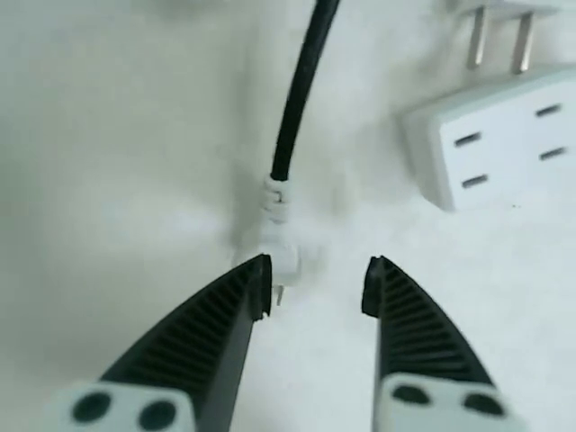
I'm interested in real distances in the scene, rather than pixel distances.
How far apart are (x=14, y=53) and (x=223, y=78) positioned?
2.49 inches

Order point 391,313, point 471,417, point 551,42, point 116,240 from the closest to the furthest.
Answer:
point 471,417 < point 391,313 < point 551,42 < point 116,240

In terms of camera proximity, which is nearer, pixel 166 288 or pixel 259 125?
pixel 259 125

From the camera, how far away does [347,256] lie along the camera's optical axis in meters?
0.15

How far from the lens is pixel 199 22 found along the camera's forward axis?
11.9 cm

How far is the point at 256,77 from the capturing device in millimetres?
125

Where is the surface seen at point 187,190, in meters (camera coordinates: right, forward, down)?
(-0.037, 0.138, -0.009)

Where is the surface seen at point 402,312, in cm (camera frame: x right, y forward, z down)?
(2.6, 10.0, 2.4)

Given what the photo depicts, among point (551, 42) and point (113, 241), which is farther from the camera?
point (113, 241)

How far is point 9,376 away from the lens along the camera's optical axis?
16.8 cm

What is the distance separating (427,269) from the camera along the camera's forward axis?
149 mm

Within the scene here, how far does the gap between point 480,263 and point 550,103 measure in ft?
0.20

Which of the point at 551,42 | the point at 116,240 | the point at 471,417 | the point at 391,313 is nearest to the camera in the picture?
the point at 471,417

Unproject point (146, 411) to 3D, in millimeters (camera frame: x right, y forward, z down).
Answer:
(-26, 71, 34)

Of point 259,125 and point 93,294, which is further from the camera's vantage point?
point 93,294

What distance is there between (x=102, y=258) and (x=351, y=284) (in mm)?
92

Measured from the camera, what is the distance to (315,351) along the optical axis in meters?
0.16

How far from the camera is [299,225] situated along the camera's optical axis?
0.469ft

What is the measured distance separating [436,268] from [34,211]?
144 mm

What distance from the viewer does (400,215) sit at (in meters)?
0.14

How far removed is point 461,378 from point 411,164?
7.4 centimetres

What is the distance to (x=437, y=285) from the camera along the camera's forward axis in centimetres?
15.2
